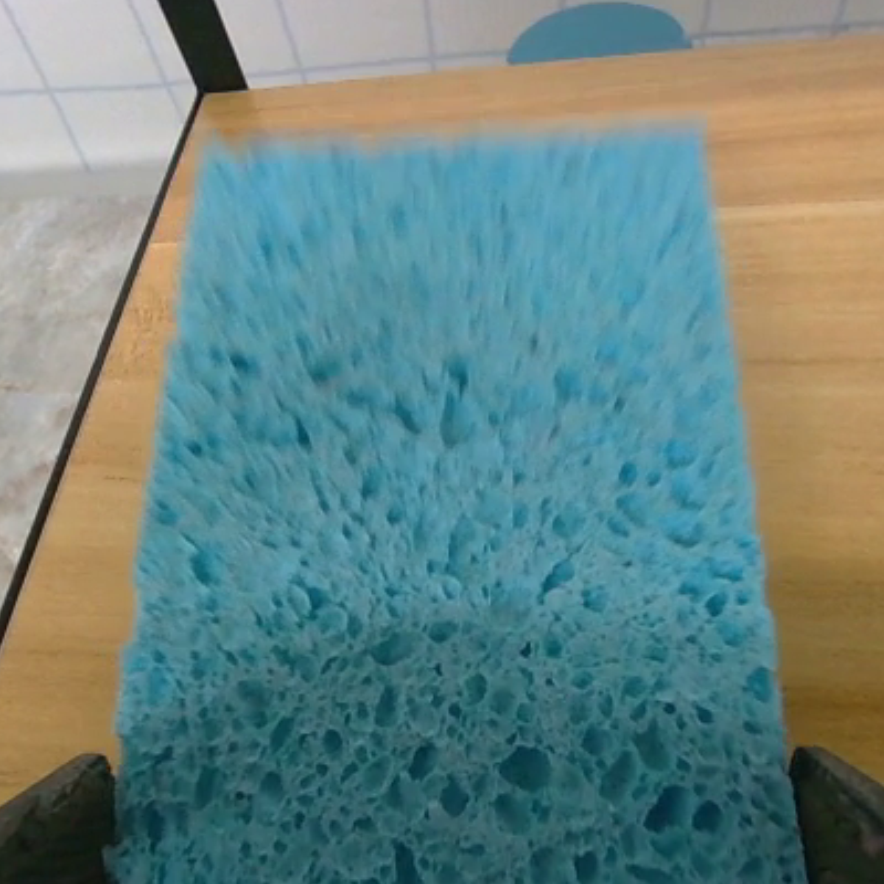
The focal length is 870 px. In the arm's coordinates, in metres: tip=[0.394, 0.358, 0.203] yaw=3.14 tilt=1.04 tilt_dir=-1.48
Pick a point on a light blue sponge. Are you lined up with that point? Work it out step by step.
Light blue sponge: pixel (447, 571)
Going straight down, the gripper lands at: (451, 799)
Error right in the picture ≈ 0.001 m
Error up in the picture ≈ 0.023 m
Picture right, in the arm's axes = (cos(yaw), sin(yaw)) = (cos(3.14), sin(3.14)) = (-1.000, 0.002)
Picture up, in the arm's axes = (-sin(yaw), cos(yaw)) = (-0.002, -1.000)
Move = error right × picture right + error up × picture up = 0.001 × (-1.000, 0.002) + 0.023 × (-0.002, -1.000) = (-0.001, -0.023) m
New position = tip + move = (0.394, 0.358) + (-0.001, -0.023) = (0.393, 0.335) m
Length of the move = √((-0.001)² + (-0.023)²) = 0.023 m
Lined up (within 0.02 m)? 0.023 ≥ 0.02, so no
